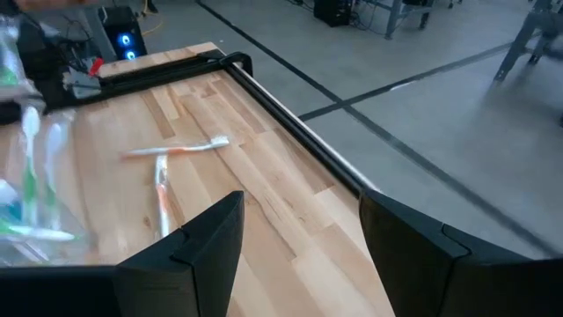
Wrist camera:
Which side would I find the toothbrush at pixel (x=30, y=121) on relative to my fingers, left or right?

left

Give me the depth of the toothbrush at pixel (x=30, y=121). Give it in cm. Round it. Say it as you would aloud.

thirty-one centimetres

